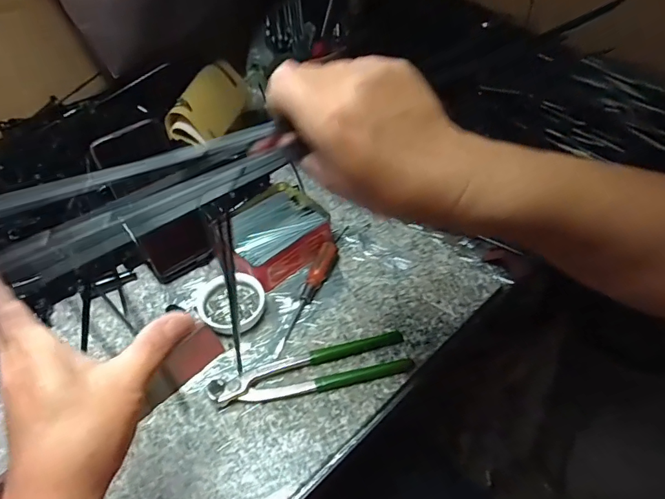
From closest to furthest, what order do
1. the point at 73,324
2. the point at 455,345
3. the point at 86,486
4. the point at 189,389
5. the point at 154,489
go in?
the point at 86,486 < the point at 154,489 < the point at 189,389 < the point at 73,324 < the point at 455,345

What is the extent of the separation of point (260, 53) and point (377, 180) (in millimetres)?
617

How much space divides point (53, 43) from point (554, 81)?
0.684 metres

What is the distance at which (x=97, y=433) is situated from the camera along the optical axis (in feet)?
0.702

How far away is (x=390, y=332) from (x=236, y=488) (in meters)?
0.216

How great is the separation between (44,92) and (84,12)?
0.155m

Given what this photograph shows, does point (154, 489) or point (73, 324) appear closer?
point (154, 489)

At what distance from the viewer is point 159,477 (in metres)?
0.397

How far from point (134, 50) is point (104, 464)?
0.555m

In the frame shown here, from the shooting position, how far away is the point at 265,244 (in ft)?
1.782

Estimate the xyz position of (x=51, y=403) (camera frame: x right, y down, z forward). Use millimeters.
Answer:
(-137, 75, 210)

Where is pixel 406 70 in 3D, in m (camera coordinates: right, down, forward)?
(0.040, -0.098, 0.256)

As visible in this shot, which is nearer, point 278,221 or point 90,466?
point 90,466

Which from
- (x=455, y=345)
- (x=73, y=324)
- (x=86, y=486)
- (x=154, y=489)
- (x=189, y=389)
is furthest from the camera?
(x=455, y=345)

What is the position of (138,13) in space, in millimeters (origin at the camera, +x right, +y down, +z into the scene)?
(-252, -305, 576)

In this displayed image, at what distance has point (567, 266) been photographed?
304 mm

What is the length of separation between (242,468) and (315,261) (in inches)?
9.30

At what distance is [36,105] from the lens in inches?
24.73

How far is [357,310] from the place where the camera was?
1.693 ft

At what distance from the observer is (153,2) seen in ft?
1.921

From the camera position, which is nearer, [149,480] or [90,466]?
[90,466]

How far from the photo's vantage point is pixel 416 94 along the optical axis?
9.90 inches

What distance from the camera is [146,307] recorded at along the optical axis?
1.725 ft
